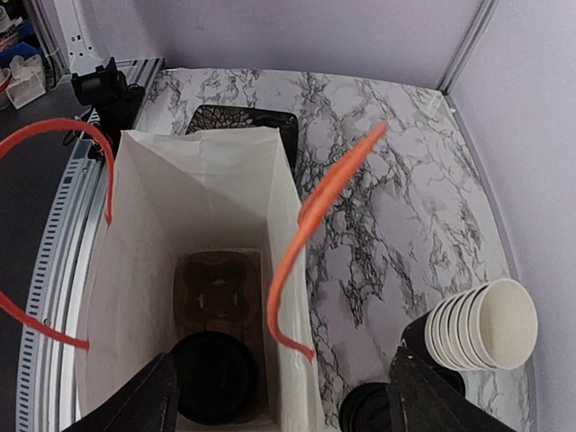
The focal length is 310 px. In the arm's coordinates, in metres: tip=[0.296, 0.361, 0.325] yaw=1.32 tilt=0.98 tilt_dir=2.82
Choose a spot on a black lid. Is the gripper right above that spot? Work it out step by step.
Black lid: at (217, 369)
Going straight down, the gripper lands at: (261, 375)
Offset right in the picture ≈ -0.038 m
Offset up in the picture ≈ 0.004 m
Picture right, in the arm's axes = (cos(yaw), sin(yaw)) = (cos(1.32), sin(1.32)) = (0.248, 0.969)
Picture up, in the arm's axes = (-sin(yaw), cos(yaw)) = (-0.969, 0.248)
Move = offset right × picture right + offset up × picture up = -0.038 × (0.248, 0.969) + 0.004 × (-0.969, 0.248) = (-0.013, -0.036) m
Target = tip + move = (0.296, 0.361) + (-0.013, -0.036) = (0.283, 0.325) m
Distance to move = √((-0.013)² + (-0.036)²) = 0.038 m
Lined up (within 0.02 m)? 0.038 ≥ 0.02, so no
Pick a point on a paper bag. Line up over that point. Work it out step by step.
Paper bag: at (207, 189)
Going straight down, the gripper lands at: (261, 375)
Offset right in the picture ≈ -0.050 m
Offset up in the picture ≈ 0.142 m
Picture right, in the arm's axes = (cos(yaw), sin(yaw)) = (cos(1.32), sin(1.32)) = (0.248, 0.969)
Picture up, in the arm's axes = (-sin(yaw), cos(yaw)) = (-0.969, 0.248)
Move = offset right × picture right + offset up × picture up = -0.050 × (0.248, 0.969) + 0.142 × (-0.969, 0.248) = (-0.150, -0.013) m
Target = tip + move = (0.296, 0.361) + (-0.150, -0.013) = (0.146, 0.348) m
Distance to move = √((-0.150)² + (-0.013)²) = 0.151 m
Lined up before the move (within 0.02 m)? 0.151 ≥ 0.02, so no
